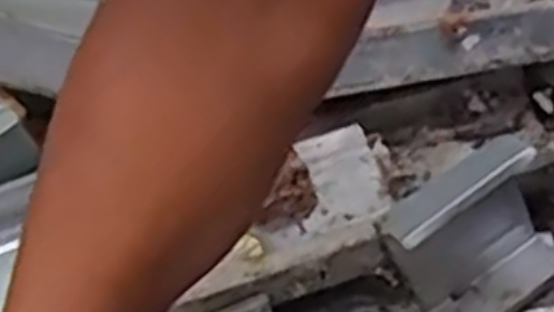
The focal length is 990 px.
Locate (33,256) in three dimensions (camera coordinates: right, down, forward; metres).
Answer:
(-0.091, 0.038, 0.370)

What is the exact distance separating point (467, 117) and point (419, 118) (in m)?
0.028

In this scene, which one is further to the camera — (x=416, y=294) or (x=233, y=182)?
(x=416, y=294)

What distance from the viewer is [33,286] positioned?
1.215ft

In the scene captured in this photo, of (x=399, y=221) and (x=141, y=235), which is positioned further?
(x=399, y=221)

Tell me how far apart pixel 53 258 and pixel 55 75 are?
195 mm

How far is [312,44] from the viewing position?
0.328 meters

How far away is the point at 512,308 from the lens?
529mm

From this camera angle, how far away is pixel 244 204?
0.365 m

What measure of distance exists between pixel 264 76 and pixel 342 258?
21.3 centimetres

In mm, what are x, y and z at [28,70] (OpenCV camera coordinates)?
(-133, -46, 527)

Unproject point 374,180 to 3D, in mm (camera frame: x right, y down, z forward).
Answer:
(53, 14, 542)

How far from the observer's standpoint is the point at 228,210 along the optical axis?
0.361 metres

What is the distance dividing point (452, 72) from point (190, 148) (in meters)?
0.262

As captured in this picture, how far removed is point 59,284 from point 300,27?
13.1cm

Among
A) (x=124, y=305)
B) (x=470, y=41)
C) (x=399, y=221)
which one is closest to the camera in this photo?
(x=124, y=305)

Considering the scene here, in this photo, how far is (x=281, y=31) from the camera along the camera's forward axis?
12.64 inches

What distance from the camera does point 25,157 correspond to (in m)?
0.525

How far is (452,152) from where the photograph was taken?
1.914 ft

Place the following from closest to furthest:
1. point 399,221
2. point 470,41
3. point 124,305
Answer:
point 124,305
point 399,221
point 470,41

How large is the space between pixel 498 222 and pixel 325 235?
0.323 feet

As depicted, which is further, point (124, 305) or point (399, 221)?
point (399, 221)

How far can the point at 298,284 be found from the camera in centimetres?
52.1
